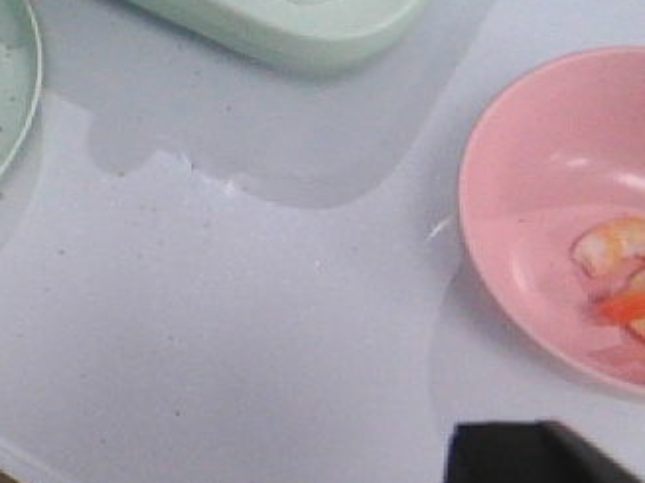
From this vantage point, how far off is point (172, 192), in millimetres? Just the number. 403
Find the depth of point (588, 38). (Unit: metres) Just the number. 0.453
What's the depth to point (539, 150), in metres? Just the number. 0.391
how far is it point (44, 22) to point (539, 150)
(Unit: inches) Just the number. 8.8
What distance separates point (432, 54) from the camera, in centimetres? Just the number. 44.3
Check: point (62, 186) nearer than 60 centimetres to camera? yes
